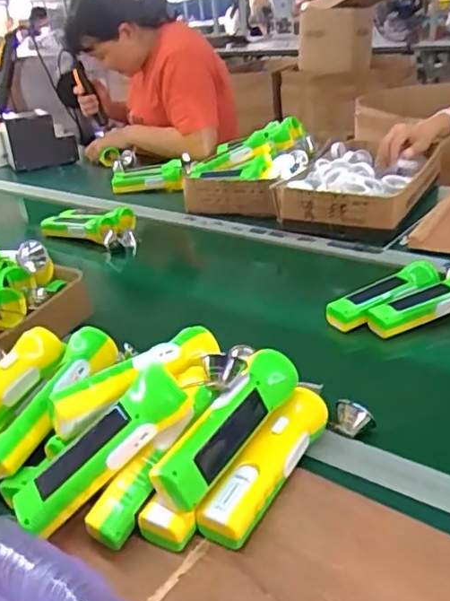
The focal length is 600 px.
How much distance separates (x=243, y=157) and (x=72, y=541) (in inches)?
34.02

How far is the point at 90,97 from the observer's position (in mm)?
1666

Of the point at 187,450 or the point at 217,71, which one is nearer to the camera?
the point at 187,450

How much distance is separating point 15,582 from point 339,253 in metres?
0.731

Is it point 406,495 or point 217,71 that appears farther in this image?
point 217,71

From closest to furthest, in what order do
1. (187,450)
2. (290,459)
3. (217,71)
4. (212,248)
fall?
(187,450) < (290,459) < (212,248) < (217,71)

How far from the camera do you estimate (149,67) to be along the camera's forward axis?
1.537 meters

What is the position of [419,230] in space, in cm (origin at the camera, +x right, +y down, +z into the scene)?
(32.4, -11.7, 98.7)

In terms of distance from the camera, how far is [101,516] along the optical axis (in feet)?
1.536

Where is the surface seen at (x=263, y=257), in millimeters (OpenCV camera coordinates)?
(76, -84, 1167)

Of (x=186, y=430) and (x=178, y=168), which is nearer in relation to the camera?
(x=186, y=430)

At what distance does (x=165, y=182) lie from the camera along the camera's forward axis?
1335mm

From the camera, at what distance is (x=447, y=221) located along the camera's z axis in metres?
1.060

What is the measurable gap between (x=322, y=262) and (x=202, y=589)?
27.46 inches

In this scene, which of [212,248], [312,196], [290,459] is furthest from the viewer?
[212,248]

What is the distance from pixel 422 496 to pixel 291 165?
852 mm

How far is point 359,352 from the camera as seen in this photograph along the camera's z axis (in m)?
0.775

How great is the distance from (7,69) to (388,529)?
1341 millimetres

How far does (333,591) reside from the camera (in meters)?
0.435

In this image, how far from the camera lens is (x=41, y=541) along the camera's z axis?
1.520ft

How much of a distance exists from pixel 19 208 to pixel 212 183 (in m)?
0.631

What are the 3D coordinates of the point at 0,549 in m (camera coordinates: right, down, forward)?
(-0.170, 0.188, 0.461)

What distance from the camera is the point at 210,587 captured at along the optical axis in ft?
1.498
